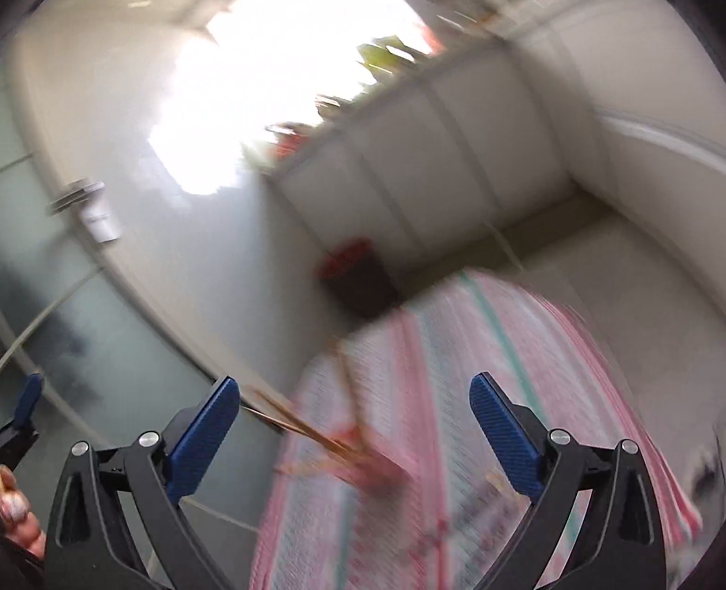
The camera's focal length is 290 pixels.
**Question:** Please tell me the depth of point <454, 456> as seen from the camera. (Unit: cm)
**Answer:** 32.7

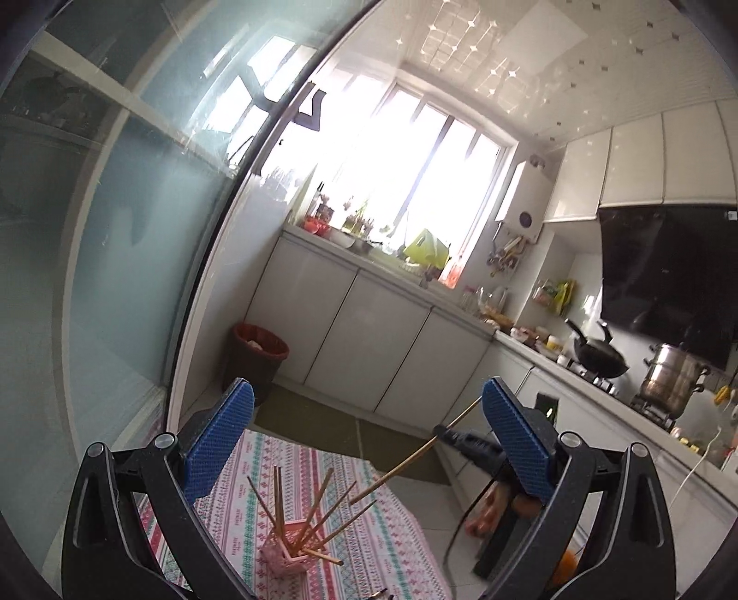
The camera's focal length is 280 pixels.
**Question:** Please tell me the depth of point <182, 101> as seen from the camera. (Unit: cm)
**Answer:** 15.0

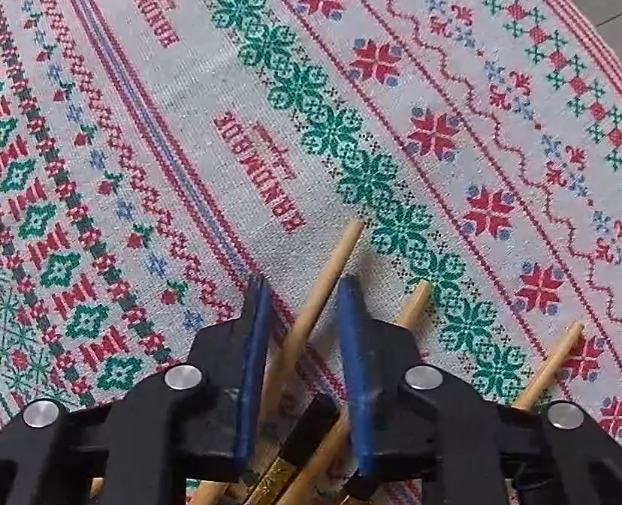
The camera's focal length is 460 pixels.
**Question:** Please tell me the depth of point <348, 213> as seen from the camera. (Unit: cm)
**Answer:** 12.1

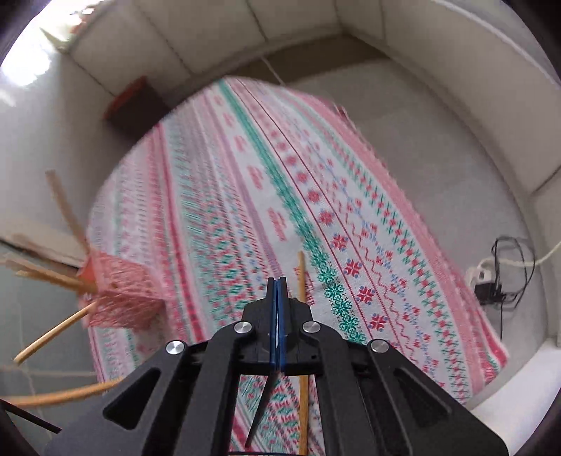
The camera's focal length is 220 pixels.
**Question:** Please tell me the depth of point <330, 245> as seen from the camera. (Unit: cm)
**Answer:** 20.3

